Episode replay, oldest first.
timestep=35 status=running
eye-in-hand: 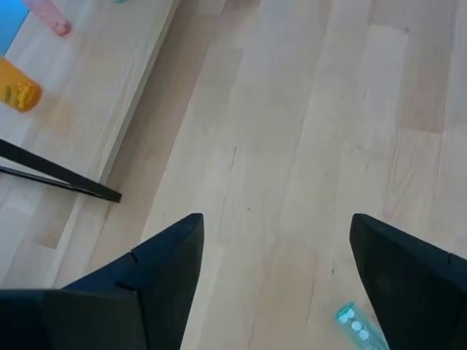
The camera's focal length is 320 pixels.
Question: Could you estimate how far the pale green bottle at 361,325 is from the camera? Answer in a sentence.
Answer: It's 0.269 meters away.

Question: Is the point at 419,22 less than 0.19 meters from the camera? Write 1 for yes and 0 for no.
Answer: 0

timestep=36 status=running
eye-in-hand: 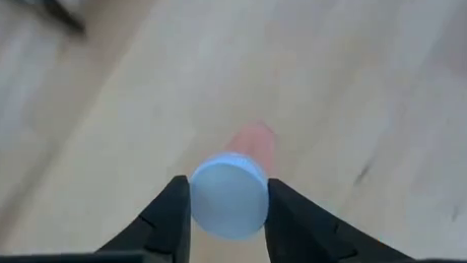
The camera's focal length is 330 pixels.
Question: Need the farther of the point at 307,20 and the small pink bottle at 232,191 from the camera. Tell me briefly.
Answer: The point at 307,20, by depth.

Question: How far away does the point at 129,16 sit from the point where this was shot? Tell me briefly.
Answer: 0.293 meters.

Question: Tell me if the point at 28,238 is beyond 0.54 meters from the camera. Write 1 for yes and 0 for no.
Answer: 0

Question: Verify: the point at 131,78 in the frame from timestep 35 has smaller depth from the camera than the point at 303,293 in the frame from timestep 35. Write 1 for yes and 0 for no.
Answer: 0

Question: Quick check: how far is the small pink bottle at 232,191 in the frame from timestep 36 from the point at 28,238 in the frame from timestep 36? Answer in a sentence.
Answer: I get 0.257 meters.

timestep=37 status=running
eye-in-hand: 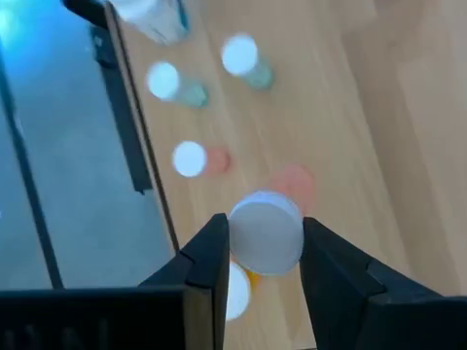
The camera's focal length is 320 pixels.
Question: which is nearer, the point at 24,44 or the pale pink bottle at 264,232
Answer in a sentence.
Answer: Pretty sure it's the pale pink bottle at 264,232.

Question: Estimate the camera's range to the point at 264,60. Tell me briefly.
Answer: 0.272 meters.

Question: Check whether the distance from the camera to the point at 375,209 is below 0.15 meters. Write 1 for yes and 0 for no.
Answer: 0

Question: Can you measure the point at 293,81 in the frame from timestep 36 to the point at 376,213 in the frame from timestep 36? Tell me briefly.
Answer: Around 0.136 meters.

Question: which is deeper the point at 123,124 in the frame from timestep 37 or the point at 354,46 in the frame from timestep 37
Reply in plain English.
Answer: The point at 123,124 in the frame from timestep 37, I'd say.

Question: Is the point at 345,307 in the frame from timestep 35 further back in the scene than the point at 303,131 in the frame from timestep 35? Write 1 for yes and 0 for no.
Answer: 0

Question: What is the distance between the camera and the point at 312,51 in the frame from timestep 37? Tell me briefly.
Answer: Depth: 0.265 meters.

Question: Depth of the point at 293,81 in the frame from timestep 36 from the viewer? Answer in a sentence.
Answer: That's 0.301 meters.

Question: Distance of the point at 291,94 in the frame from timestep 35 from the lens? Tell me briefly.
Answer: Estimated at 0.362 meters.

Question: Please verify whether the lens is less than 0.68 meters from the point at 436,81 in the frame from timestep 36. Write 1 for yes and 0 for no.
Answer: 1

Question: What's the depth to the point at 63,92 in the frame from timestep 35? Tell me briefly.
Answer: About 0.370 meters from the camera.

